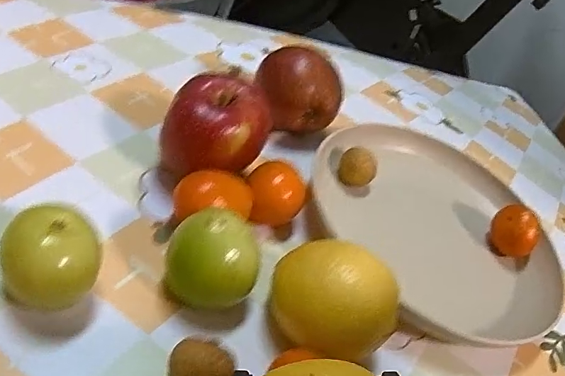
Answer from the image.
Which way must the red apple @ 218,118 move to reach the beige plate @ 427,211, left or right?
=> Right
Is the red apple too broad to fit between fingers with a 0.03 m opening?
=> Yes
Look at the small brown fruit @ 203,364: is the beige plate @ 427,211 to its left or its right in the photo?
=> Right
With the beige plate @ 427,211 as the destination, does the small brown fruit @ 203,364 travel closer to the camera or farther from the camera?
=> Farther
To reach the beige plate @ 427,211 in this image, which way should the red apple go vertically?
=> Down
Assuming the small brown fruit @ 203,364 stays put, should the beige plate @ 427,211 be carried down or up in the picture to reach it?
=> Down
